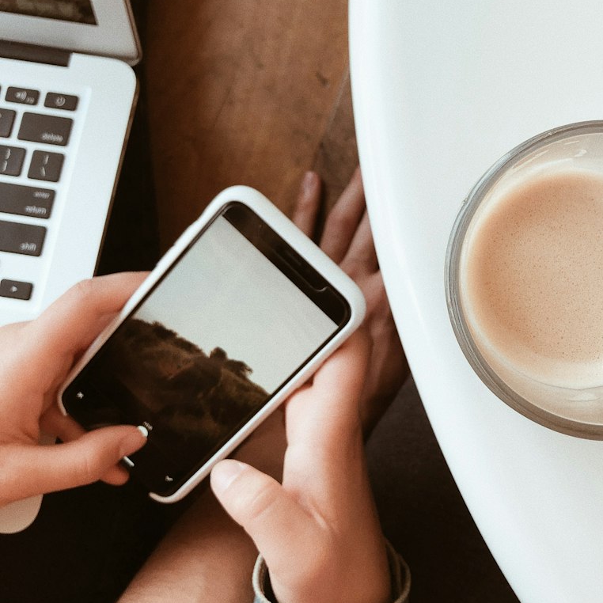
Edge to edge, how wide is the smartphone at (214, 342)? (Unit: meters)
0.080
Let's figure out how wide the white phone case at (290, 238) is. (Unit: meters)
0.082
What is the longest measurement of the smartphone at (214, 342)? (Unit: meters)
0.126
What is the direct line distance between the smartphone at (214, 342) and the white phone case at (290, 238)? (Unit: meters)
0.060
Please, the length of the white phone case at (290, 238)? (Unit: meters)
0.131
